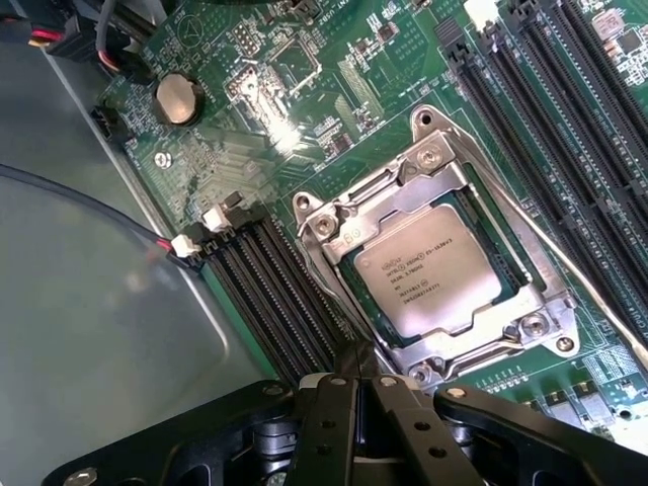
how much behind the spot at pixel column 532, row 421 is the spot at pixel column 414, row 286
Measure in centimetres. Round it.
Just about 6cm.
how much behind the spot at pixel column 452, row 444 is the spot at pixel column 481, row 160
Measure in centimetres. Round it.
Just about 5cm.
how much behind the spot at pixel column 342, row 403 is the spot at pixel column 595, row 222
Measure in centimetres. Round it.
Just about 3cm.
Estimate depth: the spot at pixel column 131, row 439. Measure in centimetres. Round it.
It's 8cm away.
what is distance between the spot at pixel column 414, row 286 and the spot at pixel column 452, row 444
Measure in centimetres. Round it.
Best guess: 7cm.
